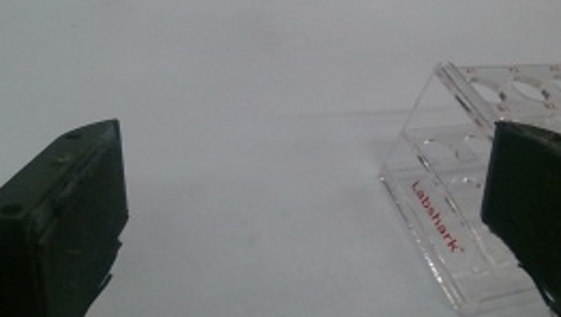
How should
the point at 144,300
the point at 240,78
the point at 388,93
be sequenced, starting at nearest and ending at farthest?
the point at 144,300, the point at 240,78, the point at 388,93

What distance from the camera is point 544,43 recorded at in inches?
15.34

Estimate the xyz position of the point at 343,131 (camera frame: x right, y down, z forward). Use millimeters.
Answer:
(35, -15, 266)

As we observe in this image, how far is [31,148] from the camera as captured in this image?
0.213m

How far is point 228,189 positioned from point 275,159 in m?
0.032

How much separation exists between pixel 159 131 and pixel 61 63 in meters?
0.076

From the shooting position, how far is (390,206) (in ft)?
0.774

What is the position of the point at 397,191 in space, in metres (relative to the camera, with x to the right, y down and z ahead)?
(0.058, 0.016, 0.237)

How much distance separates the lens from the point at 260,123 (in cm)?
25.8

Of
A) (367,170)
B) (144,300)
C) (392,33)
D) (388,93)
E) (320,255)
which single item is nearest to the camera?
(144,300)

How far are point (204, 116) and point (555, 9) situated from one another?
372mm

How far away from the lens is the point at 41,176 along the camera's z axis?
0.238ft

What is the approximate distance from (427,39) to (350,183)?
17.1cm

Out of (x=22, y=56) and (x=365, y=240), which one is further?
(x=22, y=56)

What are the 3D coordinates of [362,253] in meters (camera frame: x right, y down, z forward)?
(0.037, 0.043, 0.214)

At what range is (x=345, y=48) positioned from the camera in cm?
32.6

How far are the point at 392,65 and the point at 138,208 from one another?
203mm

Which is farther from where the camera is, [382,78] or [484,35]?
[484,35]

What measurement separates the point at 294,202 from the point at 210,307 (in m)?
0.066

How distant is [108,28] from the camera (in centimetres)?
28.5

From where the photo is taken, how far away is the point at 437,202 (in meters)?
0.214

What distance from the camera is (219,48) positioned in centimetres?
29.5

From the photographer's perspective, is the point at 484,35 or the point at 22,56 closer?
the point at 22,56
